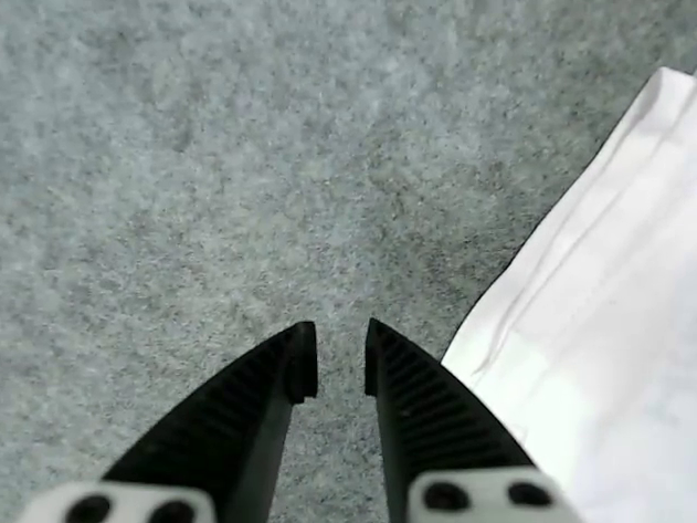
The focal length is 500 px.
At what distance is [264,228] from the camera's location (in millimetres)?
149

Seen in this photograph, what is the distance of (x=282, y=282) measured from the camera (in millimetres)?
156

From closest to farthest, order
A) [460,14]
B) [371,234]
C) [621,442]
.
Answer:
[460,14] → [371,234] → [621,442]

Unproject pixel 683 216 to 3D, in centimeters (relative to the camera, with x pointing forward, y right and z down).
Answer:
(15.0, 9.8, -1.3)

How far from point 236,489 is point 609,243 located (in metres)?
0.128

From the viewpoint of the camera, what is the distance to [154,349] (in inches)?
6.46

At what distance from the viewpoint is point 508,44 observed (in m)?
0.132

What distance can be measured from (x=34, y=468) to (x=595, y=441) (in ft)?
0.662

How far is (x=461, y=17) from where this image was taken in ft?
0.423

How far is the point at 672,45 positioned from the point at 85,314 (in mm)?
187

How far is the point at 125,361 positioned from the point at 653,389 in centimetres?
17.6

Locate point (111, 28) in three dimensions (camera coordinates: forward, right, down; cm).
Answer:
(13.0, -6.2, -6.1)

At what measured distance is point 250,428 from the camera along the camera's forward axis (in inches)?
3.58

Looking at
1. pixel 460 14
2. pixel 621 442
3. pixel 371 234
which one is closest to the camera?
pixel 460 14

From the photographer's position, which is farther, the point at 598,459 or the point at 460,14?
the point at 598,459

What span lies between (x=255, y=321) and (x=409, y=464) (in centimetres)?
8.9

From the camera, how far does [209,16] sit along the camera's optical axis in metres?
0.128

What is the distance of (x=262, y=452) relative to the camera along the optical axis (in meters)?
0.093

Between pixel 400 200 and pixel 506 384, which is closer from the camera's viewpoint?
pixel 400 200

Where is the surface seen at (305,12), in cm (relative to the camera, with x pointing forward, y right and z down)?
(12.8, -1.1, -6.4)

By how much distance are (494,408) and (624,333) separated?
0.157 ft

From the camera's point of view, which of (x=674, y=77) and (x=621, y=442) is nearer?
(x=674, y=77)

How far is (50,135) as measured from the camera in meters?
0.140
